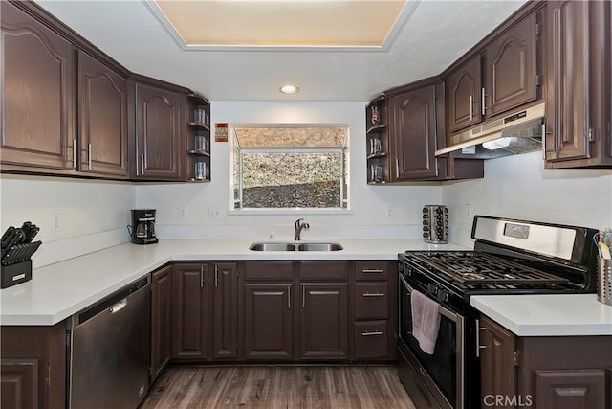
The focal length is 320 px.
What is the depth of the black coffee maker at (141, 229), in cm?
272.5
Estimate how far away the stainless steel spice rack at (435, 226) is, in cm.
278.5
